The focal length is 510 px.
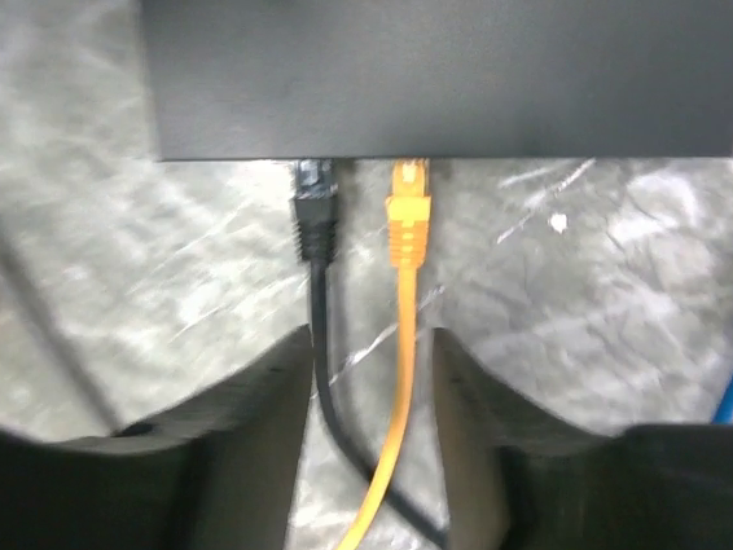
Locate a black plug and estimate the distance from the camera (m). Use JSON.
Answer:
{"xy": [315, 215], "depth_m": 0.157}

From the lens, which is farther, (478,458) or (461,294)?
(461,294)

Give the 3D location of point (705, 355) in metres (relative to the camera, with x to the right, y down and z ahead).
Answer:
(0.118, 0.028, 0.171)

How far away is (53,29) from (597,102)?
16.7 centimetres

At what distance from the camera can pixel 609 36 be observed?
0.12 meters

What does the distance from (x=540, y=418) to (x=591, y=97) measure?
0.09 metres

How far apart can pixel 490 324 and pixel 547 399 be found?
0.04 meters

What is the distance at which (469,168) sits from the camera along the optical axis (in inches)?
6.39

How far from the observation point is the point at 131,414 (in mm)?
208

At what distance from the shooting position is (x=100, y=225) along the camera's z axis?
7.27 inches

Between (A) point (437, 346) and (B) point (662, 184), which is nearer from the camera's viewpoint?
(A) point (437, 346)

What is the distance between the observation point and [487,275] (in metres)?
0.17

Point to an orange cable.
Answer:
[403,396]

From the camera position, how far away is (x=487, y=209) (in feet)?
0.54

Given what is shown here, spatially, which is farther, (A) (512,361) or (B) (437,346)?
(A) (512,361)

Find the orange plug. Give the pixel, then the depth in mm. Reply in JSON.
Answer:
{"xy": [409, 215], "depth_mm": 152}

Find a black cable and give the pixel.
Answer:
(321, 357)

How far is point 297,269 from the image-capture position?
180 mm

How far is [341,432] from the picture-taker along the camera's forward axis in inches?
7.56

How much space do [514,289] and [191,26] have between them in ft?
0.41

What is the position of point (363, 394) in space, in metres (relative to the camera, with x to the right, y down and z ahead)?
(-0.001, 0.045, 0.192)

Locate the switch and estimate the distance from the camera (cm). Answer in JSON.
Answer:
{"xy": [451, 60], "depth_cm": 13.1}
